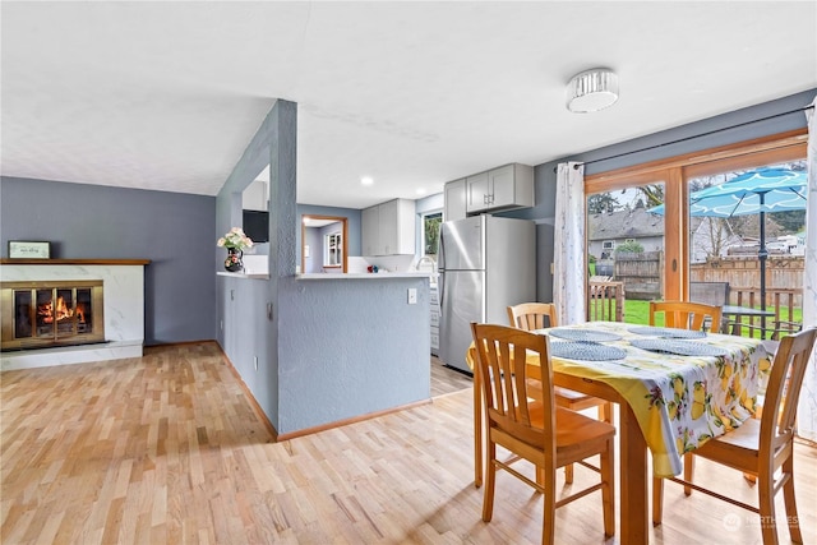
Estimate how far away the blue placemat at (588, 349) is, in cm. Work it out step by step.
Endpoints: (550, 349), (626, 353)
Actual span ≈ 33.1 cm
Span in the image = √((626 − 550)² + (353 − 349)²) = 76 px
Focal length ≈ 390 px
Distance = focal length × actual span ÷ span in the image = 390 × 33.1 ÷ 76 = 169.9 cm
